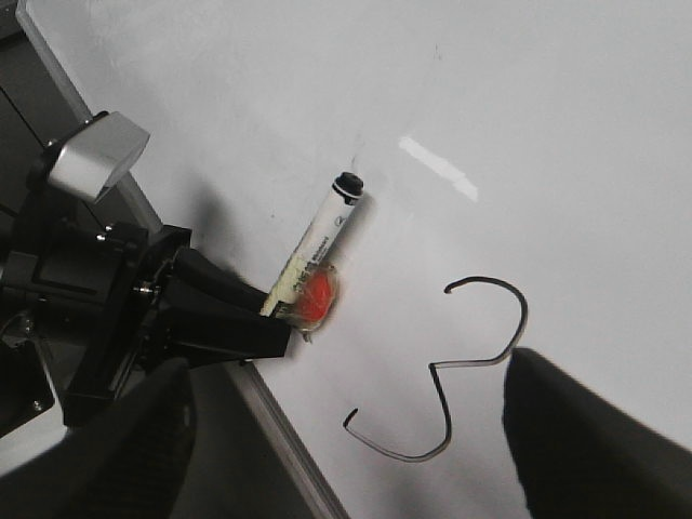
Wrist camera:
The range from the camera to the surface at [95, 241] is 269mm.
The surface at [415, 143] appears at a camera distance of 276mm.
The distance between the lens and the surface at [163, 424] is 94mm.
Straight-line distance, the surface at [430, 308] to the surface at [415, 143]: 85mm.
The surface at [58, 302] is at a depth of 260mm.
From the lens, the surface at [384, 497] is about 271mm away.
